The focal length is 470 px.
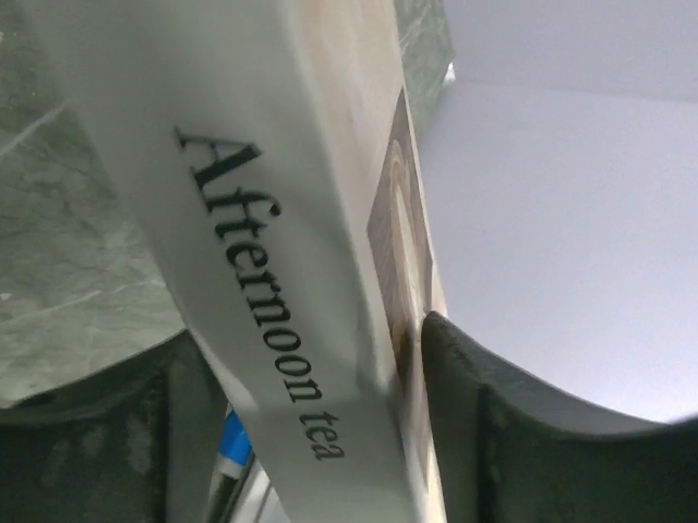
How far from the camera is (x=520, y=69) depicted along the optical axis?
0.62 m

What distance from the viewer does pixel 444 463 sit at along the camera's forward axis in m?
0.12

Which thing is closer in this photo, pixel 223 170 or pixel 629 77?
pixel 223 170

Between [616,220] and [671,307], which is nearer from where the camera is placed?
[671,307]

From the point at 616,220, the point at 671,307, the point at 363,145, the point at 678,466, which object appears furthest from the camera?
the point at 616,220

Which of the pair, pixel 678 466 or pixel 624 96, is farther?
pixel 624 96

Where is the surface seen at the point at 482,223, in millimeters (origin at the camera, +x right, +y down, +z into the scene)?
(172, -49, 609)

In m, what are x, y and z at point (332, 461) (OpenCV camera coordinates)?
(-0.004, 0.047, 0.110)

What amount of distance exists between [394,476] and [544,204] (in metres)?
0.54

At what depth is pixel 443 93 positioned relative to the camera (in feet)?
2.27

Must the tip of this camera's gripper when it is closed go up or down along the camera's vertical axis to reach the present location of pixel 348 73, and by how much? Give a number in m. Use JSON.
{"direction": "up", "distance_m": 0.053}

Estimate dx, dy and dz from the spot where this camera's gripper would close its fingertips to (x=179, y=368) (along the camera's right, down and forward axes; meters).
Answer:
(-0.030, 0.005, -0.049)

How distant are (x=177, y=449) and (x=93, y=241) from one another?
0.581ft

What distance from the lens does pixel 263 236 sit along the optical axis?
0.08 m

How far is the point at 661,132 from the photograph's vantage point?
56.5 cm

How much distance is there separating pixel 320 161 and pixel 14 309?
8.28 inches

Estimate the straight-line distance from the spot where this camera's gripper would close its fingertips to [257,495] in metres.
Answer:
0.29

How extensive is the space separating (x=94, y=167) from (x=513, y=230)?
49.1cm

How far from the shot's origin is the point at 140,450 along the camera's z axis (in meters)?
0.08

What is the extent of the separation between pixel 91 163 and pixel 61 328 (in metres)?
0.08

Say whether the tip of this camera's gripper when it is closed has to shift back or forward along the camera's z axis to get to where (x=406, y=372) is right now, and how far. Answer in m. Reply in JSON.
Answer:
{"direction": "back", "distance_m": 0.031}

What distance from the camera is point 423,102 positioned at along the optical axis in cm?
58.6

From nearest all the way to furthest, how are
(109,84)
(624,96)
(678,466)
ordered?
(678,466) < (109,84) < (624,96)

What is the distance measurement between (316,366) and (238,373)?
16mm

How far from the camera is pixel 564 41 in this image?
0.55 m

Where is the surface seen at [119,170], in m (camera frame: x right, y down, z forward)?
(-0.034, -0.013, 0.069)

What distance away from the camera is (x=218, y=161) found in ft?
0.22
